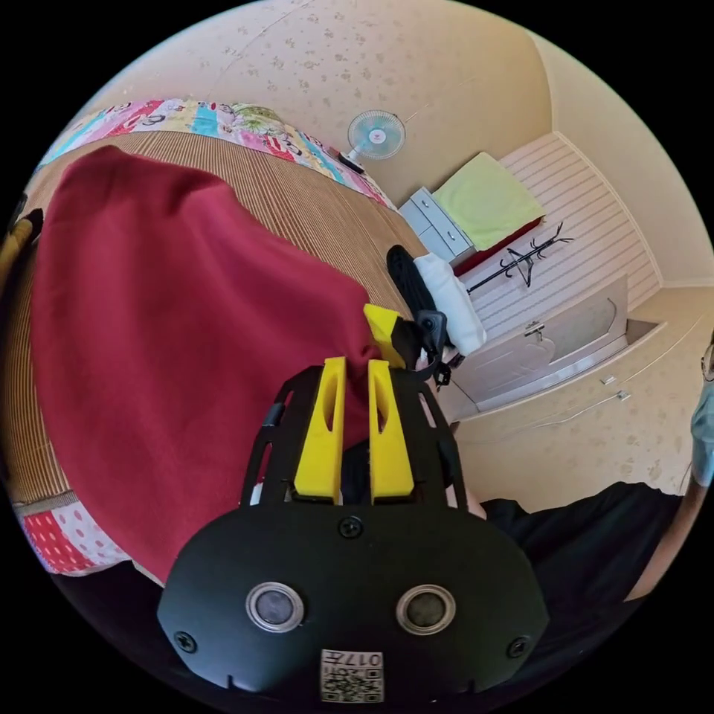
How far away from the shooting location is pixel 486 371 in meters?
2.17

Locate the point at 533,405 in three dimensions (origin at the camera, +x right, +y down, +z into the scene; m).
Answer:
(1.435, 0.345, 1.348)

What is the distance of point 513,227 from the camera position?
161.8cm

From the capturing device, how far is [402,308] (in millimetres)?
580

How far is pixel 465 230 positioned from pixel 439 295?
6.800 feet

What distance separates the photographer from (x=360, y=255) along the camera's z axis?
1.829 feet

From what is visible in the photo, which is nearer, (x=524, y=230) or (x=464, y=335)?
(x=464, y=335)

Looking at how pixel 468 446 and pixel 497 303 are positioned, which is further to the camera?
pixel 497 303

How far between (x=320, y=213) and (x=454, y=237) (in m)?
2.02

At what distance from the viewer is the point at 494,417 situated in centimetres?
165.4

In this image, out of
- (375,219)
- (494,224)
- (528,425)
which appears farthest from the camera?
(494,224)

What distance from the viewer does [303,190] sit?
1.735 ft

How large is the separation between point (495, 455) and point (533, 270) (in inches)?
84.20

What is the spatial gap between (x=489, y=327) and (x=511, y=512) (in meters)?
2.52

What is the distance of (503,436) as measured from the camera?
1.33 metres

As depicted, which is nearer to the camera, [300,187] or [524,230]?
[300,187]

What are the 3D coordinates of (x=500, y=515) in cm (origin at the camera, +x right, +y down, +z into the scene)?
(27.9, 29.8, 28.9)

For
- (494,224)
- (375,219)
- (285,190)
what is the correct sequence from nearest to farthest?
1. (285,190)
2. (375,219)
3. (494,224)

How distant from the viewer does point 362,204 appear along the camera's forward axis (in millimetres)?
821

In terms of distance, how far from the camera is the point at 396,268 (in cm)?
61.9

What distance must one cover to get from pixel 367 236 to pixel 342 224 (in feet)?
0.37

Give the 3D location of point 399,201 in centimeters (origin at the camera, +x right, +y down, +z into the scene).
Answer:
(50.1, -199.3, 209.4)

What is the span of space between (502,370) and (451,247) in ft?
4.96
